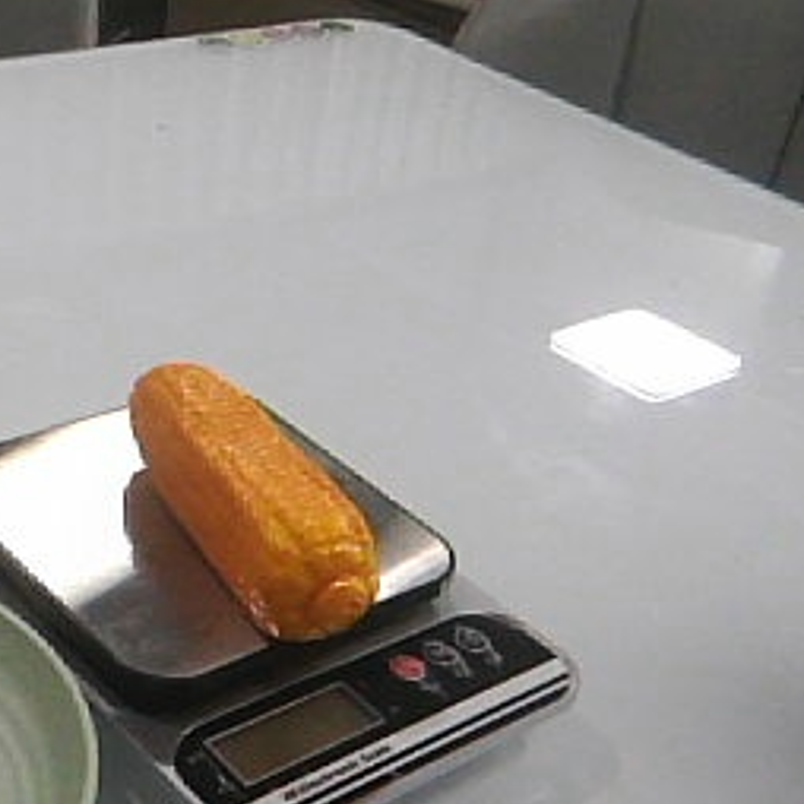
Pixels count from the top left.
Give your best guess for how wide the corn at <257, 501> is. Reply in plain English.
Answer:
The true width of the corn at <257, 501> is 0.044 m.
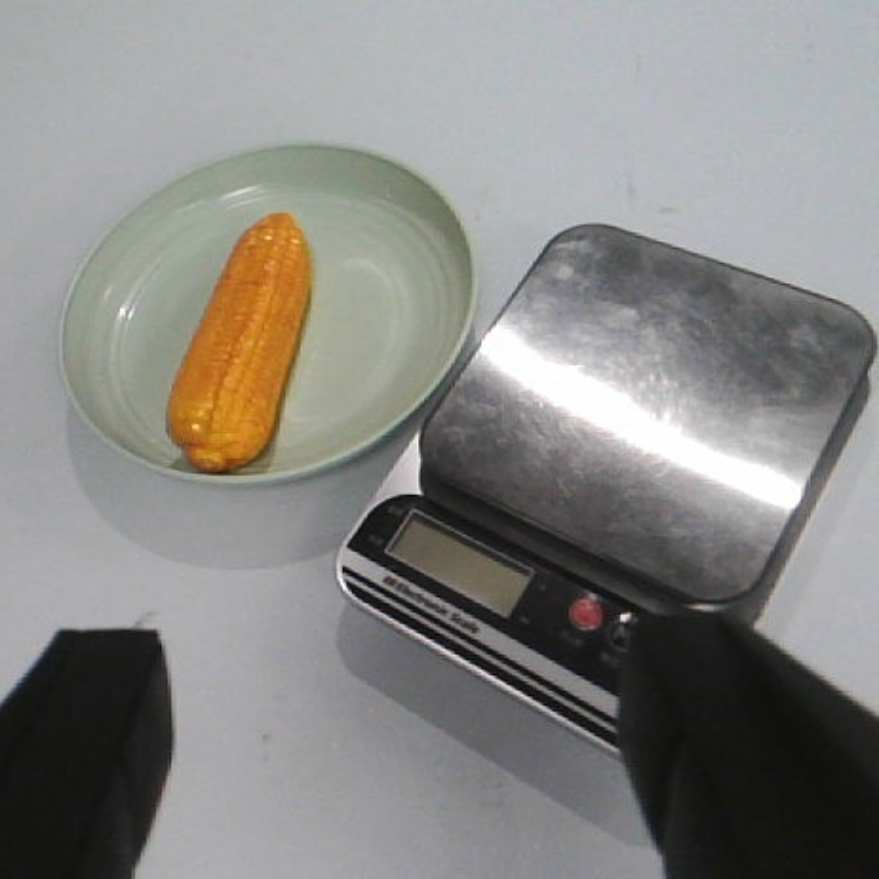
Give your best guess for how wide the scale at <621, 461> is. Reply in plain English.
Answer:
The true width of the scale at <621, 461> is 0.136 m.
